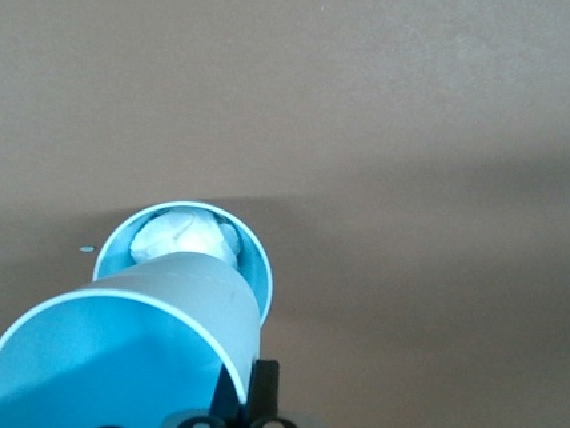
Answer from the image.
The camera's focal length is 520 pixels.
Where in the image can you see a light-blue cup?
column 105, row 368
What is the distance between the camera and the point at column 337, row 216?
12.2 inches
Can you measure the point at column 147, row 76 to the point at column 516, row 390?
12.1 inches
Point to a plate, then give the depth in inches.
I'd need a view that shows the plate, and this one doesn't.
